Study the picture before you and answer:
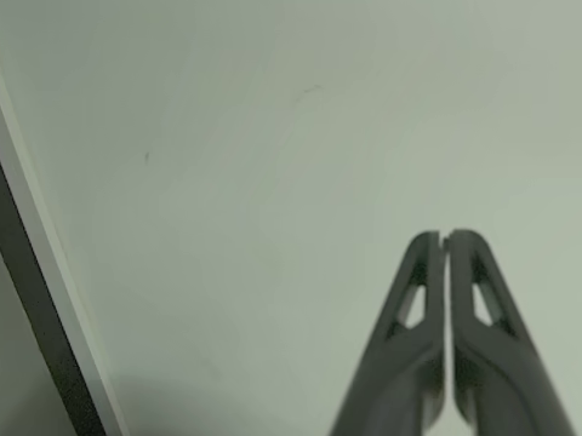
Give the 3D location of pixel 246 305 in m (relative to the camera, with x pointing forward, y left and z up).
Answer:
(0.738, 0.048, -0.105)

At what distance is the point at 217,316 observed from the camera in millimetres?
756

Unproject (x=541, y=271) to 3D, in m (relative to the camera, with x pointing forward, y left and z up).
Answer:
(0.624, -0.279, -0.062)

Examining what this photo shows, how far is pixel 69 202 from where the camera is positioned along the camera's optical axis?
2.356 feet

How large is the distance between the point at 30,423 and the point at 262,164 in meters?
0.462

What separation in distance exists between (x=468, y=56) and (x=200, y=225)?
34.7 cm

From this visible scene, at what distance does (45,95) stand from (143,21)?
13.8 centimetres

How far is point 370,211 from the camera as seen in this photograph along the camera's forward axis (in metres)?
0.635

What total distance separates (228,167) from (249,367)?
282mm

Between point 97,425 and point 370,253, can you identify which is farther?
point 97,425

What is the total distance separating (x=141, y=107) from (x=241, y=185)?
12.5cm

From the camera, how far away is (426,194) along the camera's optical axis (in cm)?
61.0

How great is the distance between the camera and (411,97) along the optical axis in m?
0.562

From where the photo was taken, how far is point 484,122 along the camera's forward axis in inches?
21.92

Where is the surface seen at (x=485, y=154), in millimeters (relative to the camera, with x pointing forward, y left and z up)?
(572, -195, 64)

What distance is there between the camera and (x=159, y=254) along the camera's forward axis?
2.390 feet

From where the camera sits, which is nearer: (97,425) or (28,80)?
(28,80)

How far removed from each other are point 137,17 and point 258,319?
362 mm

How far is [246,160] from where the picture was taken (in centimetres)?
63.9

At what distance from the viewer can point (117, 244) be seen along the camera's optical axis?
2.403 feet
